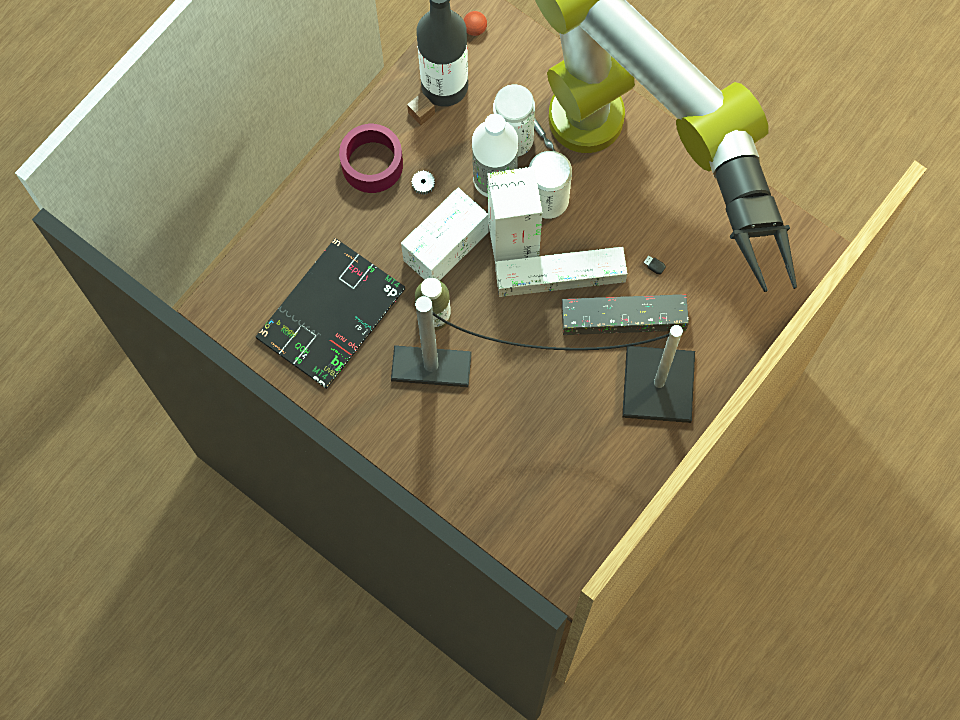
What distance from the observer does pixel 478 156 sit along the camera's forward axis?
2.62 m

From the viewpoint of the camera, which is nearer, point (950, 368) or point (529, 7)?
point (950, 368)

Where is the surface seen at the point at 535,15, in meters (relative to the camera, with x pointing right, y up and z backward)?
(0.114, 0.706, -3.575)

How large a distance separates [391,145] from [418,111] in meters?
0.07

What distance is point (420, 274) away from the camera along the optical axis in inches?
106.68

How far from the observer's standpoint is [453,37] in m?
2.61

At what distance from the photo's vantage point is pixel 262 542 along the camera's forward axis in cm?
326.5

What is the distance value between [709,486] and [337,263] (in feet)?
2.62

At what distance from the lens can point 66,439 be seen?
3325 mm

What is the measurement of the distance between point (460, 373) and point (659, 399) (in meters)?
0.30

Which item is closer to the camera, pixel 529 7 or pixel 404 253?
pixel 404 253

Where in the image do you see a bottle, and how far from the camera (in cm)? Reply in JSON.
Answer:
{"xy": [493, 150], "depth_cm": 260.0}

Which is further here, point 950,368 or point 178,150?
point 950,368

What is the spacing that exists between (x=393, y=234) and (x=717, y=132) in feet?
1.81

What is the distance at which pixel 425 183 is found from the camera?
2.75 metres

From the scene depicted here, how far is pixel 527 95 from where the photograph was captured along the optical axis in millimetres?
2650

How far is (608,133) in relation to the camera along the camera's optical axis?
2.75 meters

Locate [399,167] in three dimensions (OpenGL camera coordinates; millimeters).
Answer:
(-126, 302, -2736)
